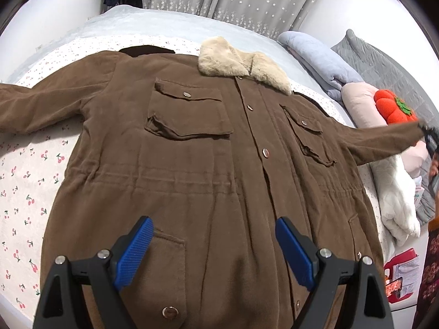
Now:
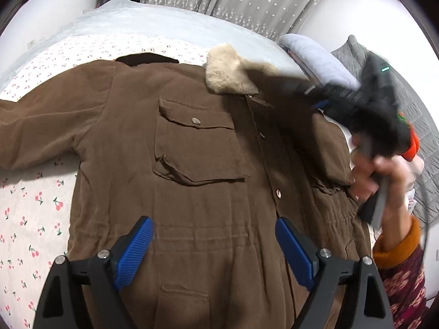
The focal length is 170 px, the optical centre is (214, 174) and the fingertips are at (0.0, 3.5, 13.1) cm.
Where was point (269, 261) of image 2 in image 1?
[256, 217]
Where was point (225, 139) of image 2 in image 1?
[212, 107]
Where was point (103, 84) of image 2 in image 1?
[107, 68]
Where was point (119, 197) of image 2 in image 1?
[112, 145]
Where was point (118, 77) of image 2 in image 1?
[120, 63]
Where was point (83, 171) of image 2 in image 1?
[85, 125]
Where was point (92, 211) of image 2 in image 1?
[86, 154]
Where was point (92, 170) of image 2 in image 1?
[92, 123]
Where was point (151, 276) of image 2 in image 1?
[128, 212]
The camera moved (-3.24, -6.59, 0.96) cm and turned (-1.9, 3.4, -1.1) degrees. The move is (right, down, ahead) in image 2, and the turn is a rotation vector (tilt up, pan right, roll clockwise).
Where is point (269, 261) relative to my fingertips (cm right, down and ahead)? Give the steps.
Match in image 1: (256, 217)
Lens distortion: too large to triangulate
Depth ≈ 17.7 cm
Right of the camera ≈ 6.7 cm
Down from the camera ≈ 10.4 cm
Offset = (right, down, depth) − fingertips = (6.7, 10.4, 17.7) − (0.0, 3.5, 13.1) = (6.7, 6.9, 4.6) cm
Would closing now pinch that exact spot? no
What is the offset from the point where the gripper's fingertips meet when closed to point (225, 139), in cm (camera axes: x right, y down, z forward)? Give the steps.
Match in image 1: (212, 107)
Lens distortion: too large to triangulate
Depth ≈ 24.3 cm
Right of the camera = (x − centre x) × depth / focal length = (225 − 214) × 24.3 / 170 = 1.6 cm
Down from the camera = (y − centre y) × depth / focal length = (139 − 174) × 24.3 / 170 = -5.0 cm
Offset = (right, down, depth) − fingertips = (1.6, -5.0, 24.3) − (0.0, 3.5, 13.1) = (1.6, -8.5, 11.2) cm
Would closing now pinch that exact spot? no
